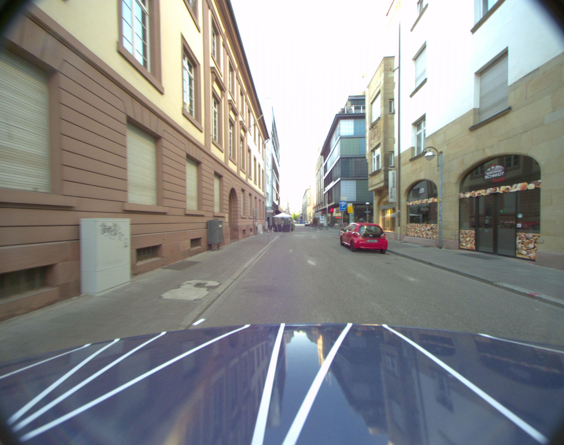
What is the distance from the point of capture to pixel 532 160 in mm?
5955

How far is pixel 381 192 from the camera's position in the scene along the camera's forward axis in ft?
52.9

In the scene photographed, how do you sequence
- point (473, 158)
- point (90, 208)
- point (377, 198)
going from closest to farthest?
1. point (90, 208)
2. point (473, 158)
3. point (377, 198)

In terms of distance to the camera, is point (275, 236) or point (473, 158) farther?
point (275, 236)

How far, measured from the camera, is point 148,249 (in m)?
5.54

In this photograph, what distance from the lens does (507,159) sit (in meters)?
6.74

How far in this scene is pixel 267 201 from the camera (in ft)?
101

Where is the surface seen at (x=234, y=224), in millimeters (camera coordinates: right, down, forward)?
(-3631, -12, 14624)

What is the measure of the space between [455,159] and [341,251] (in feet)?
21.1

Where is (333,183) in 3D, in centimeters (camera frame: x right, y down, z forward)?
(887, -731, 3478)

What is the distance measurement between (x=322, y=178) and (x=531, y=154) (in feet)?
150

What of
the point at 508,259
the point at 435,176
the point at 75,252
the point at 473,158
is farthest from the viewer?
the point at 435,176

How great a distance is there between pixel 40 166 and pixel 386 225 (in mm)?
18332

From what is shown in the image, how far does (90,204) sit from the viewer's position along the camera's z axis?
4029mm

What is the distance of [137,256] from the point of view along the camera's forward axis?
537 centimetres

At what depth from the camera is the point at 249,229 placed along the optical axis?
59.5 ft

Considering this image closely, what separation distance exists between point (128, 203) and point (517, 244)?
11975 millimetres

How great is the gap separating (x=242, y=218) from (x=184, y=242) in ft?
27.6

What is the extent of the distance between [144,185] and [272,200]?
32.0m

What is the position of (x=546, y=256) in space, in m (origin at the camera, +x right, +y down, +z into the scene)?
(7.49, 0.90, 5.63)

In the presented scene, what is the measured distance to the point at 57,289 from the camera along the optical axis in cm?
341

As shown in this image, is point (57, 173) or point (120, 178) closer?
point (57, 173)

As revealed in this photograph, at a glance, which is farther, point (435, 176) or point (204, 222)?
point (435, 176)
